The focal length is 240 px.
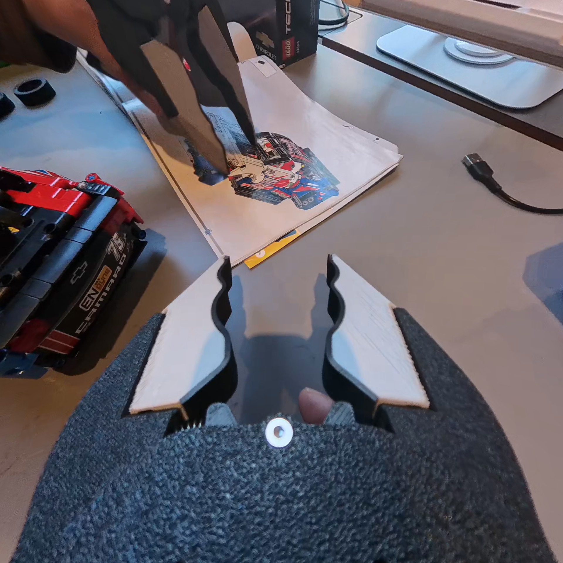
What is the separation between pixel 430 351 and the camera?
7.6 centimetres

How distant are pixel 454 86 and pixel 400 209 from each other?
0.706ft

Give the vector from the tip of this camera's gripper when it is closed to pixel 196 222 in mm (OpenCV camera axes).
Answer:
(-78, -40, 63)

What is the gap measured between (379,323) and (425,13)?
32.2cm

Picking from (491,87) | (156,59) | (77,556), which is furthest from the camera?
(491,87)

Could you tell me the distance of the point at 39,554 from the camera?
0.04 metres

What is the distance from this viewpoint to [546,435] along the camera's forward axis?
5.26 inches

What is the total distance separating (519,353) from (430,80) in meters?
0.33

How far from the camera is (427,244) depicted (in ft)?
0.63

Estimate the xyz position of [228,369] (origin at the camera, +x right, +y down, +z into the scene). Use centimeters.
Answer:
(-1.6, 2.6, 7.1)

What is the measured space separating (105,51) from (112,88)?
131 millimetres

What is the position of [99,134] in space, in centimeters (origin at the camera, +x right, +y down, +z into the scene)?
(-21.8, -17.7, 28.4)

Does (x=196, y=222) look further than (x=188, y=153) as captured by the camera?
No

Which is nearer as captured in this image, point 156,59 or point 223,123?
point 156,59

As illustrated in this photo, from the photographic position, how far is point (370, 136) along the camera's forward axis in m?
0.25

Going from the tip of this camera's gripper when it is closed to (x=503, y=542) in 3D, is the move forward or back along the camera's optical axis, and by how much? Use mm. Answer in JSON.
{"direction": "back", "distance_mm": 114}

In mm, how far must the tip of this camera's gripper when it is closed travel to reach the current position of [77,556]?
133

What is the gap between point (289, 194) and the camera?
0.22 m

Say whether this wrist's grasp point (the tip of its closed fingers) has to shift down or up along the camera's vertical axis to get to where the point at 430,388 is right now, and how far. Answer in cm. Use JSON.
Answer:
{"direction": "down", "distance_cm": 4.4}

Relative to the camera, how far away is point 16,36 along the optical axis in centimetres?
18.2

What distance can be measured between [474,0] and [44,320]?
0.40 m

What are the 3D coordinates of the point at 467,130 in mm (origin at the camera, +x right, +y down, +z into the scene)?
(196, -159, 249)

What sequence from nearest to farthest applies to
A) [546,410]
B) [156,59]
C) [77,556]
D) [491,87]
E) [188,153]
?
[77,556] → [546,410] → [156,59] → [188,153] → [491,87]

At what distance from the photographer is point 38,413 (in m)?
0.15

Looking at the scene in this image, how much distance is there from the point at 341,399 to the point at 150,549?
0.05 m

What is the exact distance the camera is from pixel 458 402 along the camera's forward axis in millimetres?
62

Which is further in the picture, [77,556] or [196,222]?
[196,222]
